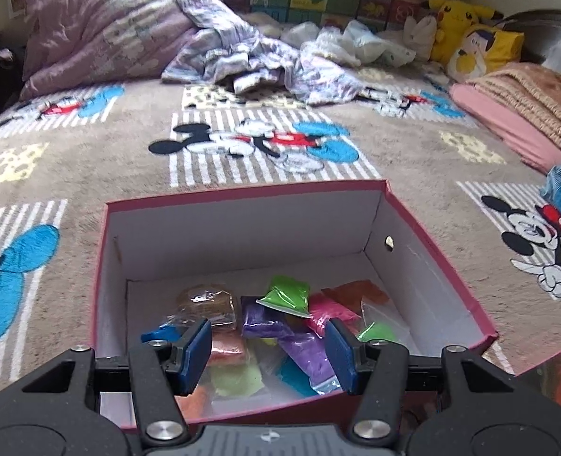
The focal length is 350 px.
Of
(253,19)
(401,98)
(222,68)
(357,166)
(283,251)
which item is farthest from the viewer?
(253,19)

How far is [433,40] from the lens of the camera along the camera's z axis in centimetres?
140.3

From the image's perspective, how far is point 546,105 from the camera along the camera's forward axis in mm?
743

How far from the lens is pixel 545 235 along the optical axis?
50.4 centimetres

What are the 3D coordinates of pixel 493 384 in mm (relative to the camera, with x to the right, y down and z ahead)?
(53, 38, 69)

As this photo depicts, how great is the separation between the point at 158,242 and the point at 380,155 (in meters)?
0.46

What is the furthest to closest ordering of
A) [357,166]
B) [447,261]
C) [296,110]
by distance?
[296,110]
[357,166]
[447,261]

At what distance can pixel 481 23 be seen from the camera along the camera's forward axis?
1.29 meters

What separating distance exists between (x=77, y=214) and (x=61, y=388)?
0.42m

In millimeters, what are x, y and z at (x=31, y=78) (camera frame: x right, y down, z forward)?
(-737, -457, 793)

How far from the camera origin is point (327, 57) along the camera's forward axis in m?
1.11

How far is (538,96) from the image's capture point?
0.77 meters

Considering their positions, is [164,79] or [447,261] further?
[164,79]

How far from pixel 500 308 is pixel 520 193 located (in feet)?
1.19

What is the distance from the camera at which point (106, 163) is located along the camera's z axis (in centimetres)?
53.2

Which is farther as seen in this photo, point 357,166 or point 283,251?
point 357,166

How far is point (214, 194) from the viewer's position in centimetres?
31.0

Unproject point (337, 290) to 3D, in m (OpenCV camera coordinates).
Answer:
(0.058, 0.063, 0.350)

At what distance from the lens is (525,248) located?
18.47 inches

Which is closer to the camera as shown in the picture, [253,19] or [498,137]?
[498,137]

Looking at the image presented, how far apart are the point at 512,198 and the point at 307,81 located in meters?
0.59

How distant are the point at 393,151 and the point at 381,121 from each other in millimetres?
156

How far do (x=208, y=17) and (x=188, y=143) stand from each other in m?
0.63
